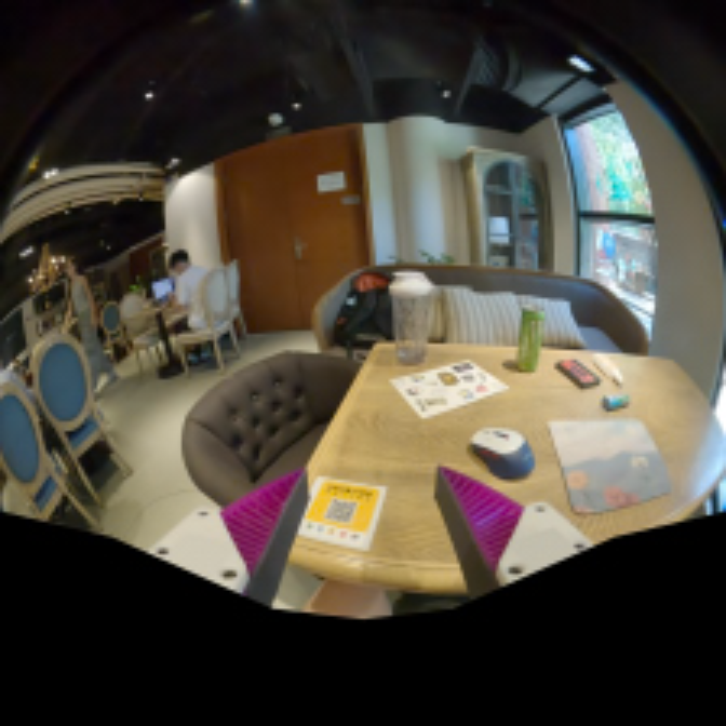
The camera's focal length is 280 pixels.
Prompt: Distance from camera to the surface at (299, 286) minus distance to the surface at (374, 160): what is it? Tell me briefly.
Response: The surface at (299, 286) sits 0.725 meters further back.

Prompt: For this image, determine the depth of the yellow card. Tell me briefly.
Response: Somewhere near 0.330 meters.

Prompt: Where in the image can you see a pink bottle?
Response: This photo doesn't show any pink bottle.

Prompt: Do you have the wooden table in sight? (Y/N)
Response: Y

Prompt: Give a pixel on a mouse, and its distance along the optical axis in meters.
Response: (503, 452), 0.346 meters

